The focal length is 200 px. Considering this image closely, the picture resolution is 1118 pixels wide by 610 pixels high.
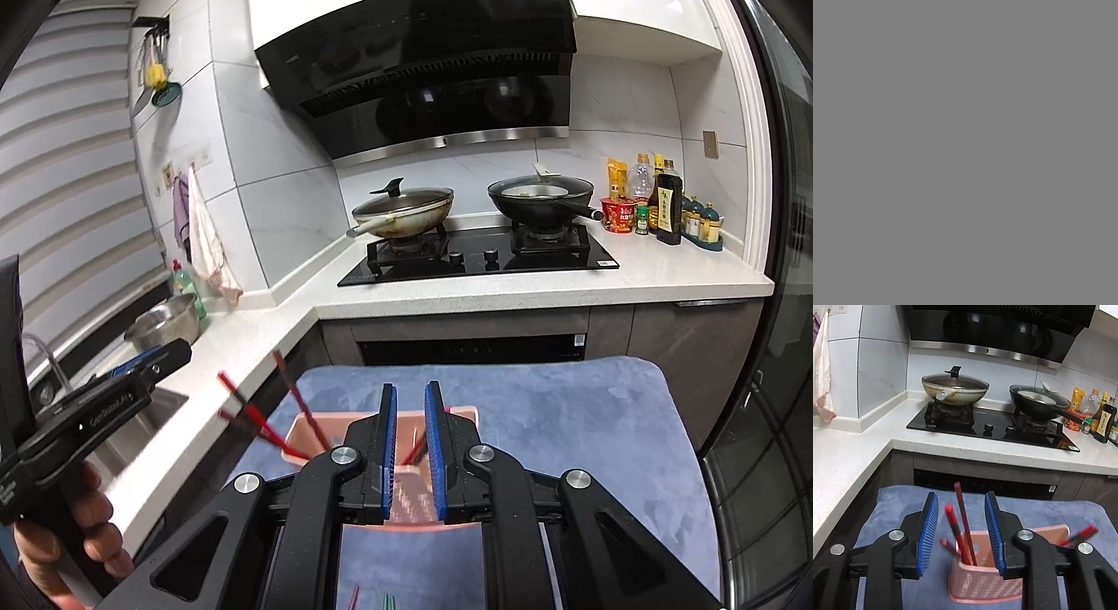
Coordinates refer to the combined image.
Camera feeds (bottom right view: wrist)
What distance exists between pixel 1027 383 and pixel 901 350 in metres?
0.764

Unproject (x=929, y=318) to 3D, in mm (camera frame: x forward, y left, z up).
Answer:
(835, 185, 707)

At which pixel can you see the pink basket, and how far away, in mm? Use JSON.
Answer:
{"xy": [986, 588], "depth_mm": 264}

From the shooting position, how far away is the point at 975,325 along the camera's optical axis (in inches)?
34.06

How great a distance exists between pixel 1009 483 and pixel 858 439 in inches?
23.21

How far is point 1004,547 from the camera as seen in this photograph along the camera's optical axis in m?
0.076

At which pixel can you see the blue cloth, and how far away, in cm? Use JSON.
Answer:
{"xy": [911, 608], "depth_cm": 26.9}

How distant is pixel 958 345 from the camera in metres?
0.986

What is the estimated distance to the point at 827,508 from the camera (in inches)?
13.78

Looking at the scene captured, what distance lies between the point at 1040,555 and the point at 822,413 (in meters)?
0.824

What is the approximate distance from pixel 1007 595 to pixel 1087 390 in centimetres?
130.8

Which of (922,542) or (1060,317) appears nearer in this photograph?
(922,542)

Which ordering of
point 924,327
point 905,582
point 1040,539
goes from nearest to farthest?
point 1040,539 < point 905,582 < point 924,327

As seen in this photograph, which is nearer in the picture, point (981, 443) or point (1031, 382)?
point (981, 443)

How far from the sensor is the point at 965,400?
2.770 ft

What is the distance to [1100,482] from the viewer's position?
2.508 feet

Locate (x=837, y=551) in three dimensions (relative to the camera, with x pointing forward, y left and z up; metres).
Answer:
(0.064, 0.052, -0.040)

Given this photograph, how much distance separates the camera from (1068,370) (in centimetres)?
106.8

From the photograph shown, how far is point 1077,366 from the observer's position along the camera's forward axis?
1048mm
